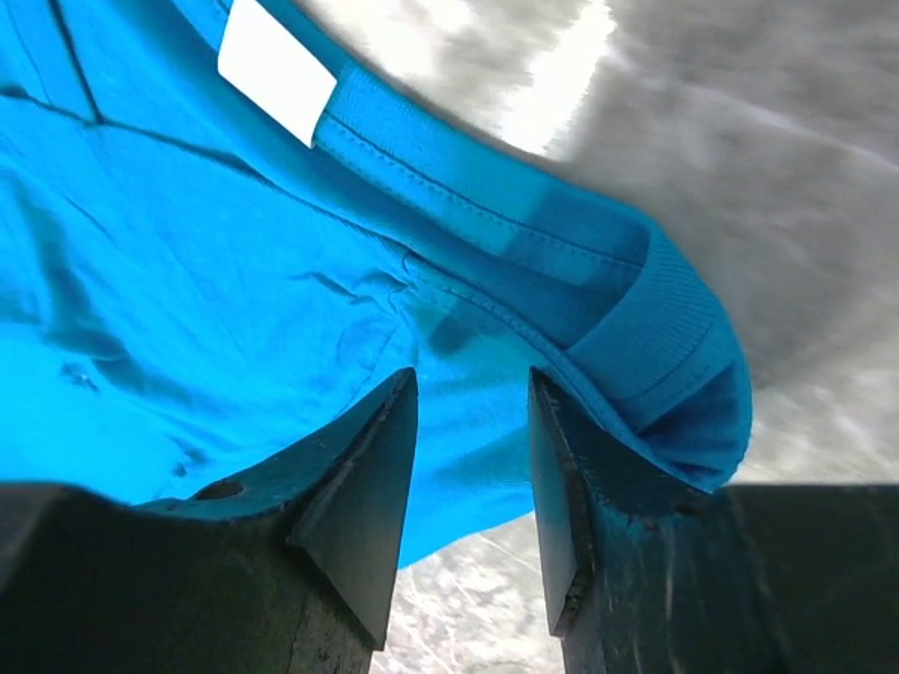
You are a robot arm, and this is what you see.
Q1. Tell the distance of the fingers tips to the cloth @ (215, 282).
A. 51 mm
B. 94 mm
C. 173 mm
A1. B. 94 mm

